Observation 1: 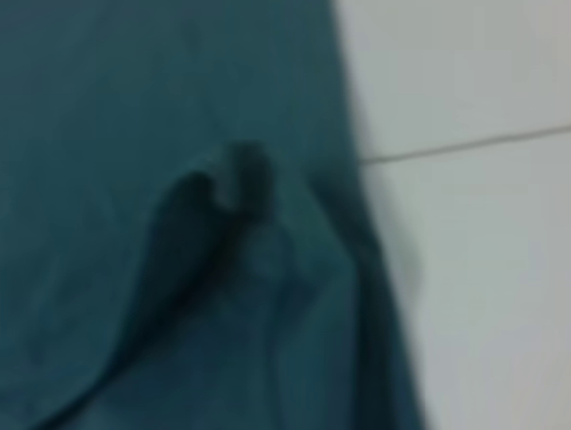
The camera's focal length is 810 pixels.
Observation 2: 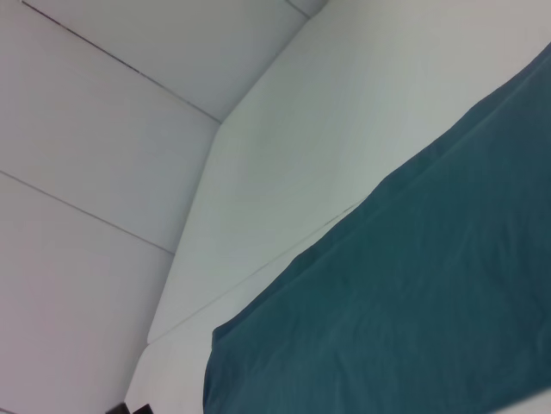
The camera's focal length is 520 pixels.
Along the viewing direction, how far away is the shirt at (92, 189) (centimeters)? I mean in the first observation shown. 39.7 cm, roughly.
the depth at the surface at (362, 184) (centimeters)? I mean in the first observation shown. 35.3 cm, roughly.
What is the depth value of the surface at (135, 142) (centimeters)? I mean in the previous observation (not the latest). Roughly 40.9 cm.
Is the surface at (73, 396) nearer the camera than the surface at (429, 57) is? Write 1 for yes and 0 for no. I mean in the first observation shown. 1
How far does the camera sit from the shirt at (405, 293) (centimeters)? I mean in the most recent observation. Looks like 40.1 cm.
